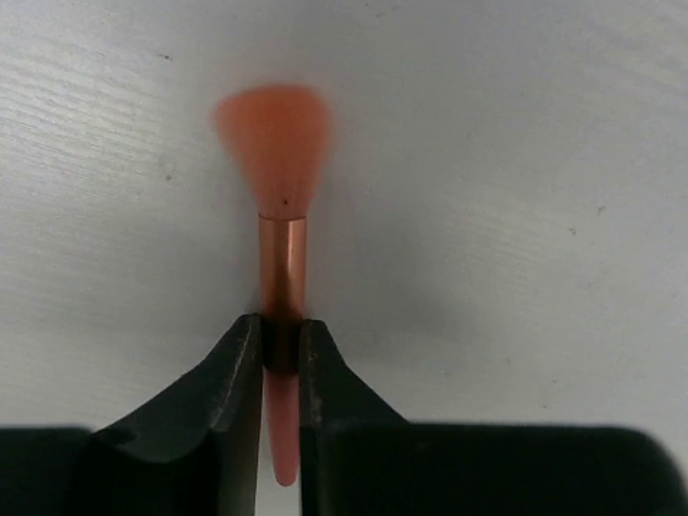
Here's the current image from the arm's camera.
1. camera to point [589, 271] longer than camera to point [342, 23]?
Yes
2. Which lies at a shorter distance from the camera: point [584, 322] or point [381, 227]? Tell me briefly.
Point [381, 227] is nearer the lens.
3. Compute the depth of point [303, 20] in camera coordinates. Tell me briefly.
11 centimetres, roughly.
